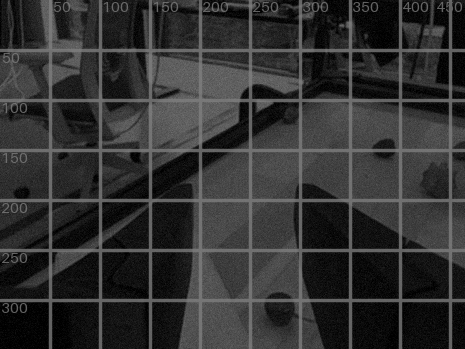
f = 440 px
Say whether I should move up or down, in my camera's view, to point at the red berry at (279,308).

down

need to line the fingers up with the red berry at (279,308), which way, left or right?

right

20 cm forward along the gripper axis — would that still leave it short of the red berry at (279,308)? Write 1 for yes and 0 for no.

0

